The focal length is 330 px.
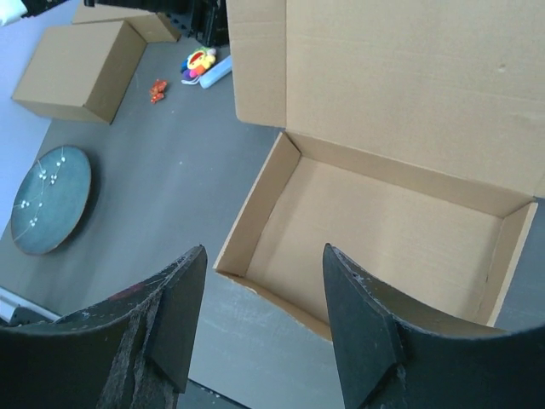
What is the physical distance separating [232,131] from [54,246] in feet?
1.20

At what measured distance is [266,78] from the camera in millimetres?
353

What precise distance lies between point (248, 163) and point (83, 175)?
327 mm

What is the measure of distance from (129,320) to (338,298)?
0.07 metres

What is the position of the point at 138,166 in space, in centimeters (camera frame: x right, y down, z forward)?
(-22.9, -7.0, 56.9)

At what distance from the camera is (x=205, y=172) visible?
506 mm

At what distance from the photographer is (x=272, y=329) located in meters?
0.40

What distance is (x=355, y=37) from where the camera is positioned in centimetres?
29.5

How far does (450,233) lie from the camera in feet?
1.14

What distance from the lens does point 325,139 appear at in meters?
0.37

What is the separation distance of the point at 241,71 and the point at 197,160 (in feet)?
0.66

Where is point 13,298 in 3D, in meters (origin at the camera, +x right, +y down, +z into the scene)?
(-0.472, 0.166, 0.600)

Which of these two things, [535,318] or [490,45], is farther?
[535,318]

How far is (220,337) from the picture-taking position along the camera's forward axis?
0.42 meters

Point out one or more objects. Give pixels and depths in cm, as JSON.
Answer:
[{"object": "paper box", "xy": [375, 231], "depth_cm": 38.1}]

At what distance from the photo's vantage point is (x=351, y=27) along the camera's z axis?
0.965 ft

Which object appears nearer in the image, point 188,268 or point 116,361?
point 116,361

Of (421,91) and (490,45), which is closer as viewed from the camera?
(490,45)
